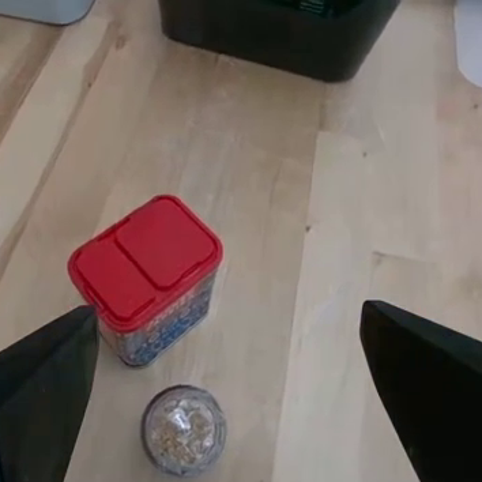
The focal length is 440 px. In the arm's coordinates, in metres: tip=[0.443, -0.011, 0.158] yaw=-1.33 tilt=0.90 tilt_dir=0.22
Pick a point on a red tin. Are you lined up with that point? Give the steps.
Red tin: pixel (147, 278)
Going straight down, the gripper lands at: (200, 406)
Gap right in the image ~ -0.024 m
Gap up in the image ~ 0.049 m
Image right, in the arm's axes = (cos(yaw), sin(yaw)) = (cos(-1.33), sin(-1.33)) = (0.238, -0.971)
Image up, in the arm's axes = (-sin(yaw), cos(yaw)) = (0.971, 0.238)
Move = gap right * image right + gap up * image up = -0.024 * (0.238, -0.971) + 0.049 * (0.971, 0.238) = (0.042, 0.035) m
New position = tip + move = (0.443, -0.011) + (0.042, 0.035) = (0.485, 0.024) m
Distance to move = sqrt(0.042**2 + 0.035**2) = 0.055 m
Lined up (within 0.02 m)? 0.055 >= 0.02, so no
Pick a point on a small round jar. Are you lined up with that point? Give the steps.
Small round jar: pixel (184, 429)
Going straight down, the gripper lands at: (200, 406)
Gap right in the image ~ -0.007 m
Gap up in the image ~ -0.010 m
Image right, in the arm's axes = (cos(yaw), sin(yaw)) = (cos(-1.33), sin(-1.33)) = (0.238, -0.971)
Image up, in the arm's axes = (-sin(yaw), cos(yaw)) = (0.971, 0.238)
Move = gap right * image right + gap up * image up = -0.007 * (0.238, -0.971) + (-0.010) * (0.971, 0.238) = (-0.011, 0.004) m
New position = tip + move = (0.443, -0.011) + (-0.011, 0.004) = (0.432, -0.007) m
Distance to move = sqrt((-0.011)**2 + 0.004**2) = 0.012 m
Lined up (within 0.02 m)? 0.012 < 0.02, so yes
